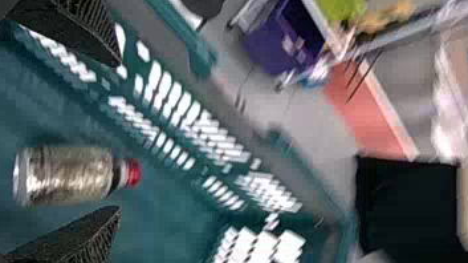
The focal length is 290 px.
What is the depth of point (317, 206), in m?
0.34
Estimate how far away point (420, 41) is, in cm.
266.5
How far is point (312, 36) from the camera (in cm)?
174.0
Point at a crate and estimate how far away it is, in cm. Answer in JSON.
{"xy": [232, 195], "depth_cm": 43.3}
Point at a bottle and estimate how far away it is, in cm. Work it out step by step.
Pixel: (64, 174)
Edge pixels: (78, 146), (78, 202)
Span in the image = 202 − 146 = 56 px
Physical span ≈ 6.6 cm
Depth = focal length × physical span / span in the image = 290 × 6.6 / 56 = 34.2 cm
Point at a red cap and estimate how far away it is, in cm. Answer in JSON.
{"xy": [134, 166], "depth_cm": 42.0}
